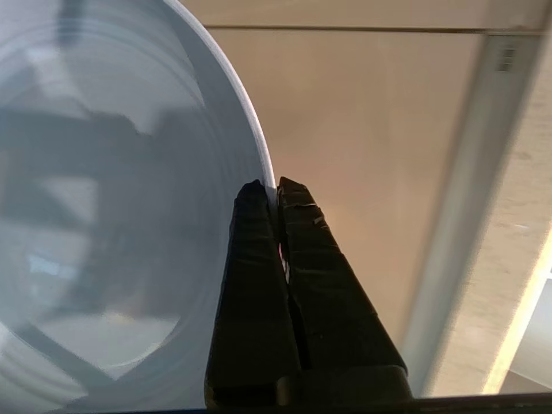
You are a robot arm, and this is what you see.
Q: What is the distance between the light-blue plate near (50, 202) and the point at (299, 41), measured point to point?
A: About 23 centimetres.
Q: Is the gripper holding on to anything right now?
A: Yes, it is pinching the rim of a round, pale bowl-like container.
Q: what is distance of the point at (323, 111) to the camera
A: I'd estimate 31 centimetres.
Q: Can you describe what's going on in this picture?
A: A gripper is seen up close next to a round, pale container with a shiny inside, which fills the left side of the view. Behind it are smooth beige panels and a grey strip, with a beige stone-like surface and a bright edge on the right.
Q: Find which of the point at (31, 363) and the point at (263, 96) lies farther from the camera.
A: The point at (263, 96) is the farther one.
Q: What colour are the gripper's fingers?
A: The gripper's fingers are black.
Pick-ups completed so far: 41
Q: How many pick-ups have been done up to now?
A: So far, 41 pick-ups have been completed.
